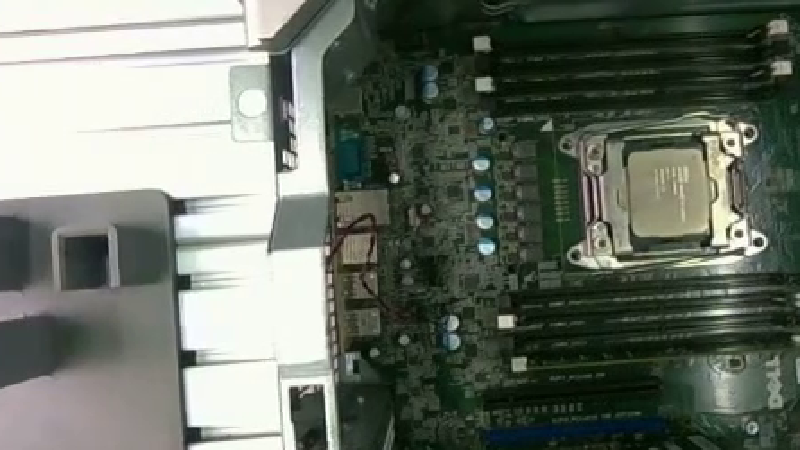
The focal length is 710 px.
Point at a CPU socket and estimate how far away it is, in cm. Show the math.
Pixel: (662, 198)
Endpoints: (582, 200), (743, 187)
Size in pixels = √((743 - 582)² + (200 - 187)²) = 162 px
True size ≈ 8.2 cm
Depth = focal length × true size / size in pixels = 710 × 8.2 / 162 = 35.9 cm
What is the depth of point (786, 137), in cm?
36.4
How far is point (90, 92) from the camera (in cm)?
37.2
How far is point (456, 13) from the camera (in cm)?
34.2
